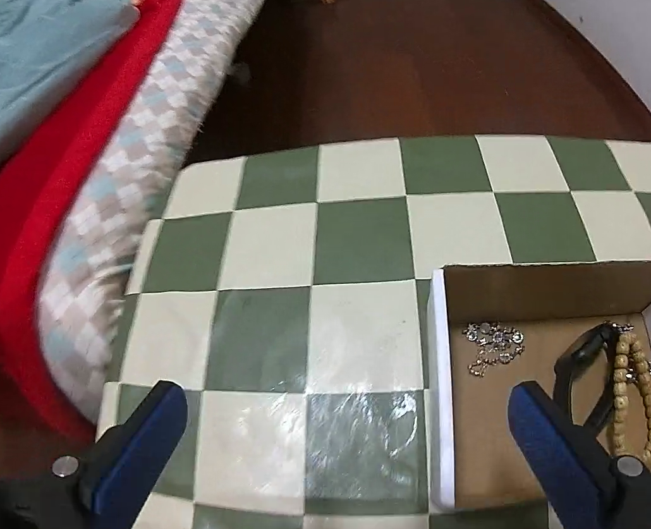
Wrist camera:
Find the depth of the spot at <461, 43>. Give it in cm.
Close to 128.2 cm.
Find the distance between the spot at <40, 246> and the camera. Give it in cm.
I'd say 31.0 cm.
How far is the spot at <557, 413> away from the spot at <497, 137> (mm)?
Roughly 327 mm.
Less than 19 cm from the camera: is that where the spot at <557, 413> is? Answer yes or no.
yes
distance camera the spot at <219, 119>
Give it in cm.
The camera is 121.6 cm from the spot at <219, 119>.
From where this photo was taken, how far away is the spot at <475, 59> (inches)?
Estimated at 47.7 in.
